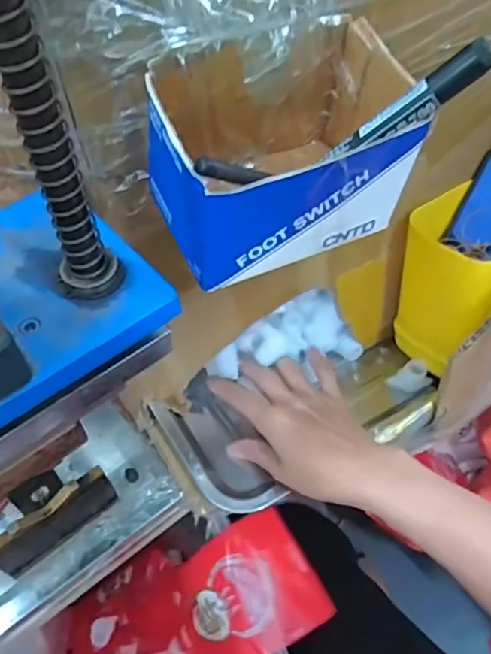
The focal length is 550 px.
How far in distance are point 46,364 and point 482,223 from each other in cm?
37.9

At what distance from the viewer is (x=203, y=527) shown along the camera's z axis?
1.787ft

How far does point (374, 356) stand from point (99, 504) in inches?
11.23

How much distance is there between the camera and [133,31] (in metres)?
0.278

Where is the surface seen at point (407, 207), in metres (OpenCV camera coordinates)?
(0.129, -0.093, 0.461)

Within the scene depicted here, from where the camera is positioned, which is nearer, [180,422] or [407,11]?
[407,11]

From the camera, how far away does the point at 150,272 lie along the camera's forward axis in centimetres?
28.5

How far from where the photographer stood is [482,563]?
1.139 ft

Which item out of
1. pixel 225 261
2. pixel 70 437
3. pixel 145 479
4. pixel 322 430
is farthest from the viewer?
pixel 145 479

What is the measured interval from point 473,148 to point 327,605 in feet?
1.356

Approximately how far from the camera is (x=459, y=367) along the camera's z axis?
413mm

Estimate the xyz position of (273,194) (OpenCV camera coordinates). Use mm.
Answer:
(12, -60, 263)

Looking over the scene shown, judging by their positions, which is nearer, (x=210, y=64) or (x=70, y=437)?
(x=210, y=64)

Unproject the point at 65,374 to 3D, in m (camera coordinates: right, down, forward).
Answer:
(-0.085, 0.023, 0.253)

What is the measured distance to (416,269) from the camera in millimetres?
462

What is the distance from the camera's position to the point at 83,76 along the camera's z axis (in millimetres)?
286

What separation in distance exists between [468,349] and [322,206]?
0.609 feet

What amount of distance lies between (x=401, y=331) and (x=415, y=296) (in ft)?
0.149

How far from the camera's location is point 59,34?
27.1 centimetres

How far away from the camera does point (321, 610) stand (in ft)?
1.589

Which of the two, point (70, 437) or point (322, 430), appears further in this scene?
point (322, 430)

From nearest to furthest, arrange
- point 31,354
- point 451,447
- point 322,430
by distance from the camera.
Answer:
point 31,354 < point 322,430 < point 451,447

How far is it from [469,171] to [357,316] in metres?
0.147
